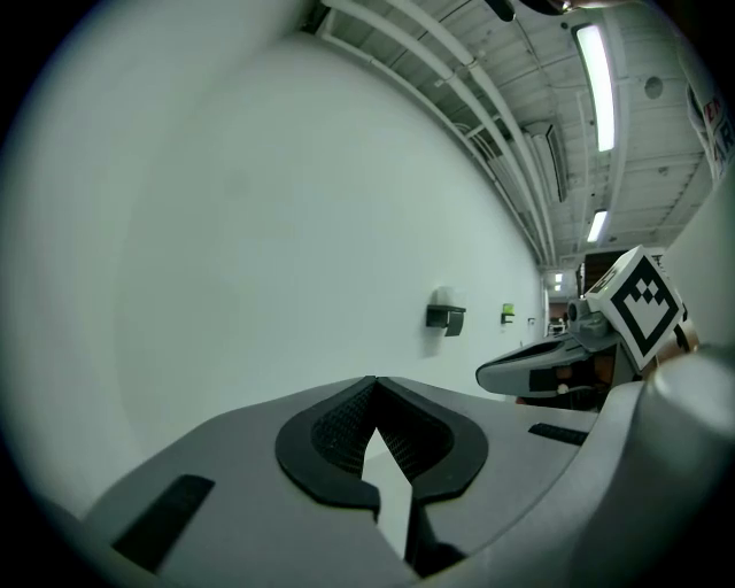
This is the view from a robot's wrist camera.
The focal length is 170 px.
Q1. Okay, point (501, 250) versus point (459, 302): which one's closer to the camera?
A1. point (459, 302)

Q2. quick q: point (272, 242) under 19 centimetres from the cam? True or false?
A2. false

Q3. So how far away from us is point (272, 338) in this picture?
A3. 41.1 centimetres

Q4. how far between point (501, 250) and point (281, 246)
A4. 186.8 centimetres

Q5. the depth at point (261, 182)?
A5. 39.3 centimetres

Q6. For this image, determine the depth of point (311, 252).
A6. 47.9 centimetres

